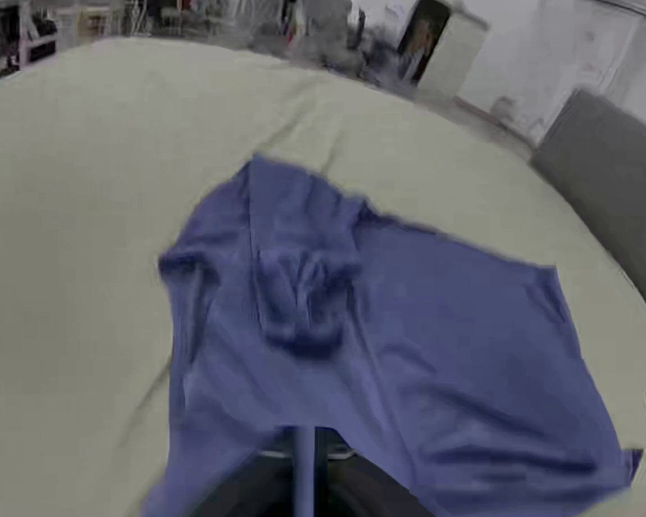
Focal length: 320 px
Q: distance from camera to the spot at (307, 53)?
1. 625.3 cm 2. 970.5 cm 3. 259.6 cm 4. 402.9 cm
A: 3
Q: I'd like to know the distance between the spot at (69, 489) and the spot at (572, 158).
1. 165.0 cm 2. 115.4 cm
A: 1
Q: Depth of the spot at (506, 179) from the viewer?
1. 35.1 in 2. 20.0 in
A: 1
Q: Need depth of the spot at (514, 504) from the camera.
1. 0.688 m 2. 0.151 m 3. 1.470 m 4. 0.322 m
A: 2
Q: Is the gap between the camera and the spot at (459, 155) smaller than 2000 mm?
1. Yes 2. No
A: 1
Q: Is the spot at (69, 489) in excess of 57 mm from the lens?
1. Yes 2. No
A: 1
